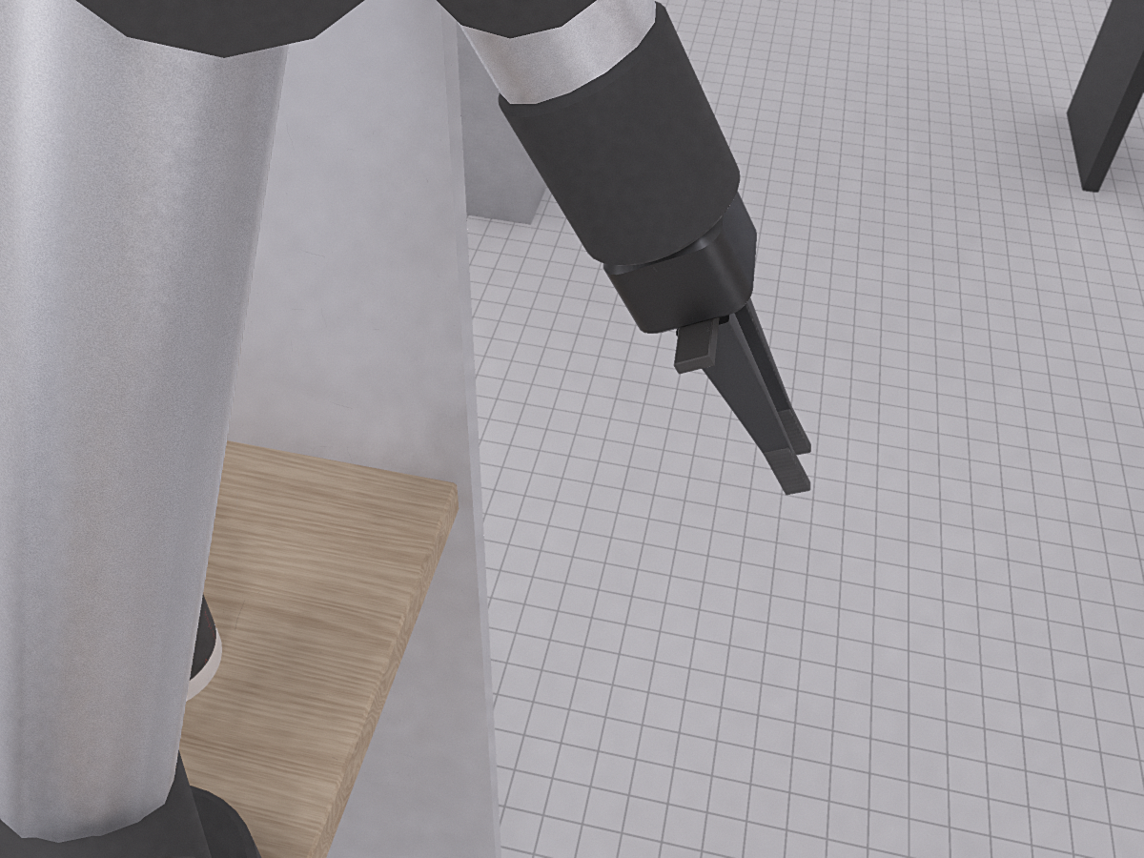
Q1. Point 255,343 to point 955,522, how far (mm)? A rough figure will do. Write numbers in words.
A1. one thousand three hundred thirty-eight millimetres

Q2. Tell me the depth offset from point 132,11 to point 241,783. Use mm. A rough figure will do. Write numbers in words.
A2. three hundred fifty-five millimetres

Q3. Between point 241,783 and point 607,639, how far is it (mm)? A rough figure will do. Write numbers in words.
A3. one thousand nine millimetres

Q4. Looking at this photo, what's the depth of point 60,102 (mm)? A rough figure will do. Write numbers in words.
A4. two hundred thirteen millimetres

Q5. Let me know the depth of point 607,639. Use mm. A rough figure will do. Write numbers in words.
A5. one thousand five hundred twenty-one millimetres

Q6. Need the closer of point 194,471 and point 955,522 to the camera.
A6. point 194,471

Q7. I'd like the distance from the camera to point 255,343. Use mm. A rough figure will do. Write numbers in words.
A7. six hundred thirty-four millimetres

